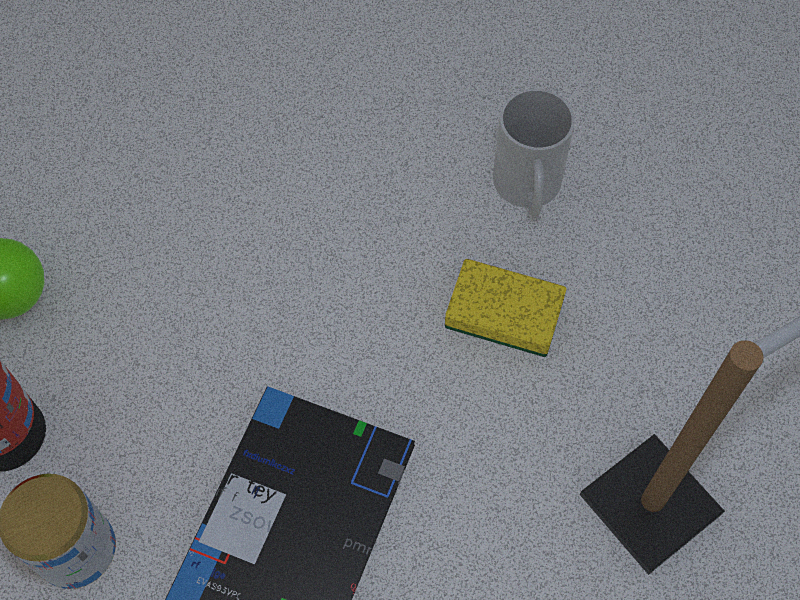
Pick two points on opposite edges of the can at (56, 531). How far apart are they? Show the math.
Real size ≈ 7.0 cm
Endpoints: (25, 563), (89, 500)
Size in pixels = √((89 − 25)² + (563 − 500)²) = 90 px
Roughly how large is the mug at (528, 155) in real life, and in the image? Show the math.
Real size ≈ 12.4 cm
Endpoints: (518, 206), (543, 89)
Size in pixels = √((543 − 518)² + (206 − 89)²) = 120 px
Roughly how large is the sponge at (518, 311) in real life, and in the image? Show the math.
Real size ≈ 10.5 cm
Endpoints: (453, 292), (556, 322)
Size in pixels = √((556 − 453)² + (322 − 292)²) = 107 px
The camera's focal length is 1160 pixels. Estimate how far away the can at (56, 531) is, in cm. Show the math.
Distance = focal length × real size ÷ size in pixels = 1160 × 7.0 ÷ 90 = 90.2 cm
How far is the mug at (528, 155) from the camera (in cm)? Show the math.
Distance = focal length × real size ÷ size in pixels = 1160 × 12.4 ÷ 120 = 119.9 cm
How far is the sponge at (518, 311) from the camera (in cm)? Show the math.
Distance = focal length × real size ÷ size in pixels = 1160 × 10.5 ÷ 107 = 113.8 cm
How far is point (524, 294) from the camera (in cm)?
113.3
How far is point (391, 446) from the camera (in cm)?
108.3
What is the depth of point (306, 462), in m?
1.077
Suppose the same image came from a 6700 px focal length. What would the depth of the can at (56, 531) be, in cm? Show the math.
Distance = focal length × real size ÷ size in pixels = 6700 × 7.0 ÷ 90 = 521.1 cm
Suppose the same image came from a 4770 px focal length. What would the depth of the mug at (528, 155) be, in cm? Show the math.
Distance = focal length × real size ÷ size in pixels = 4770 × 12.4 ÷ 120 = 492.9 cm
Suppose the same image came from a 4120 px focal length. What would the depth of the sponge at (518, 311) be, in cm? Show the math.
Distance = focal length × real size ÷ size in pixels = 4120 × 10.5 ÷ 107 = 404.3 cm
